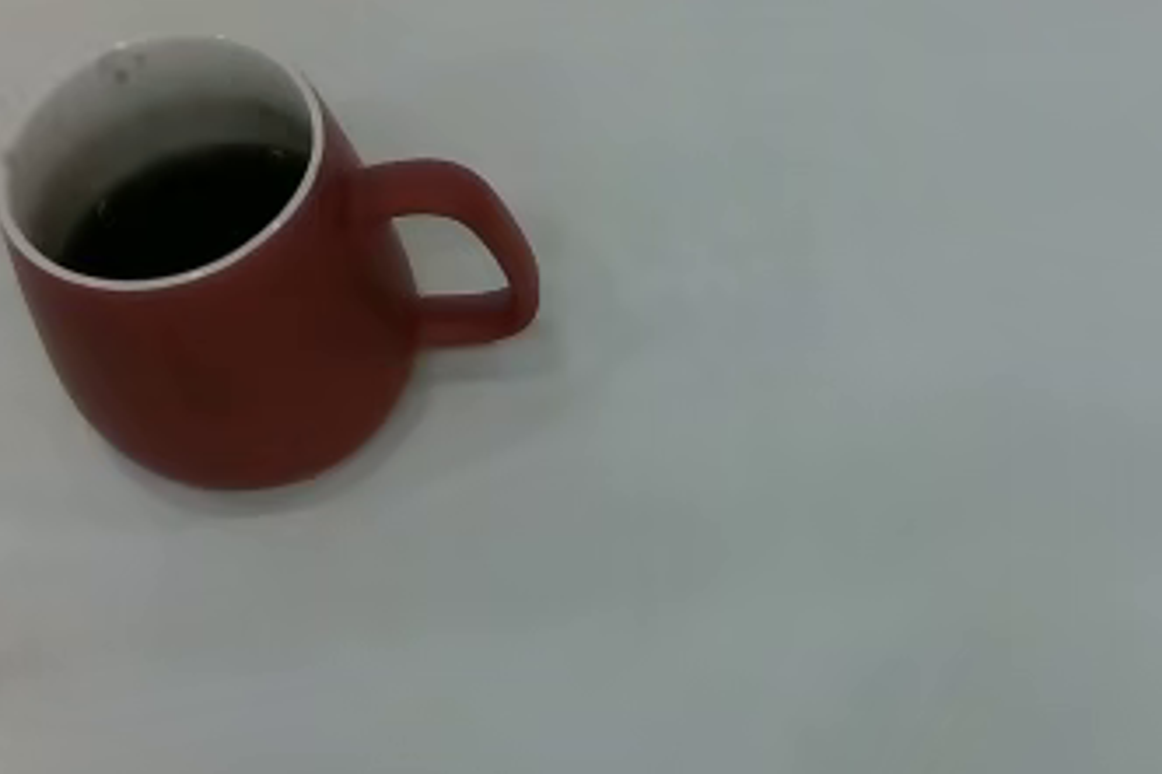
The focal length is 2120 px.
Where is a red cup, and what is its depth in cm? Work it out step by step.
Position in the image: (253, 365)
Edges: (108, 53), (377, 425)
Span in the image = √((377 - 108)² + (425 - 53)²) = 459 px
Real span ≈ 11.2 cm
Depth = focal length · real span / span in the image = 2120 · 11.2 / 459 = 51.7 cm
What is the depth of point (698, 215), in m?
0.596
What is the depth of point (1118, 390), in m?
0.563
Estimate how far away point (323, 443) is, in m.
0.551
